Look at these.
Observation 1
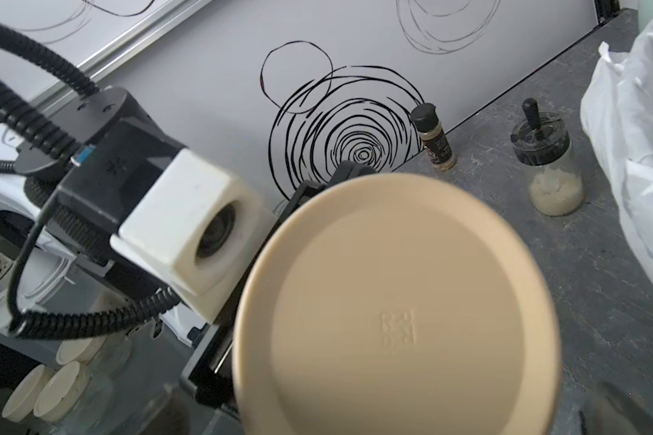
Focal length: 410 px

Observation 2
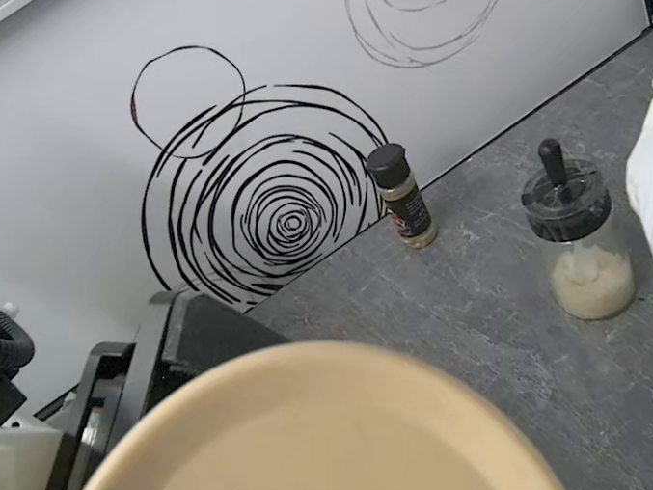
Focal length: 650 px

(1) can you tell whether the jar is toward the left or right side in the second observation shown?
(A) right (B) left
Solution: (A) right
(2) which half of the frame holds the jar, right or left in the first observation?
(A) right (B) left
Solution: (A) right
